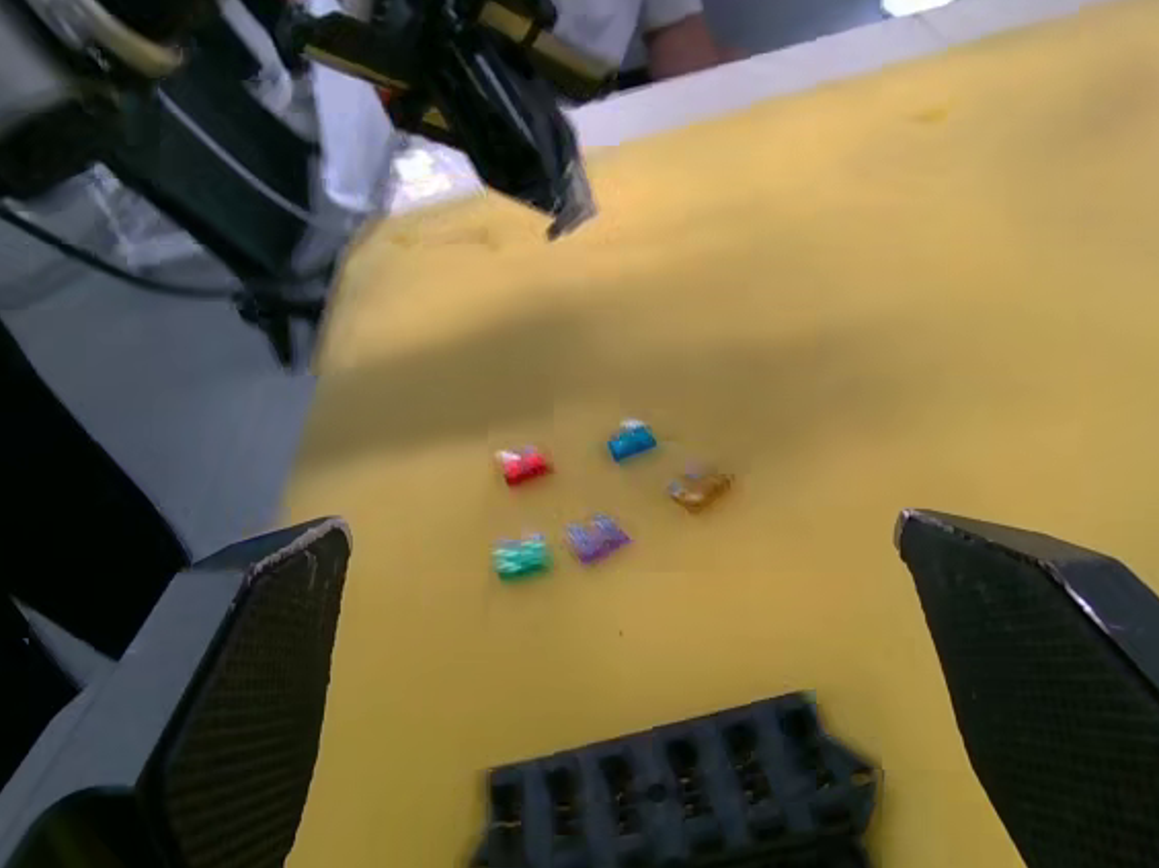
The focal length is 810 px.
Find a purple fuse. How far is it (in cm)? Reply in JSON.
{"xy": [597, 536], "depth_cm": 30.9}
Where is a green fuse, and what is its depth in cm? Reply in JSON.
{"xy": [520, 557], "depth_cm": 31.0}
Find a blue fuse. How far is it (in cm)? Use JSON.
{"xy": [632, 442], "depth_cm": 33.7}
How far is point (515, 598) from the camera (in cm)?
30.1
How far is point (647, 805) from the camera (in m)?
0.20
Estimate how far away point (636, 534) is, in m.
0.31
